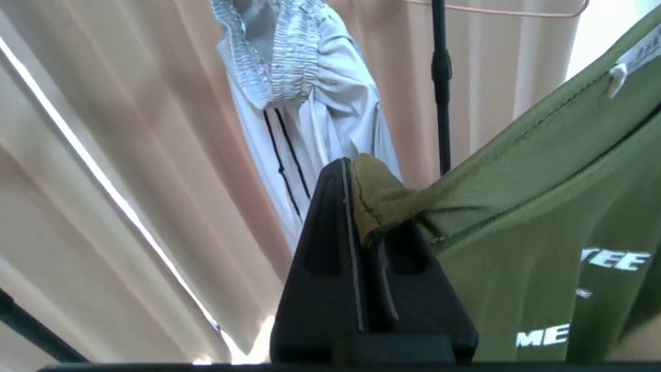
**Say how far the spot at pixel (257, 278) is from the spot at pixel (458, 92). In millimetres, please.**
766 millimetres

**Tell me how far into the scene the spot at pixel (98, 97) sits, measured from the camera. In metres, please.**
0.590 metres

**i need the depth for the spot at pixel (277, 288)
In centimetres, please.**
101.4 centimetres

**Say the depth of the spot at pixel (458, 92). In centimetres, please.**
96.4 centimetres

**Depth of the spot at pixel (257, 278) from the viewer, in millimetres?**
962 millimetres

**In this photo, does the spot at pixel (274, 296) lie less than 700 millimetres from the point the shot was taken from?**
no

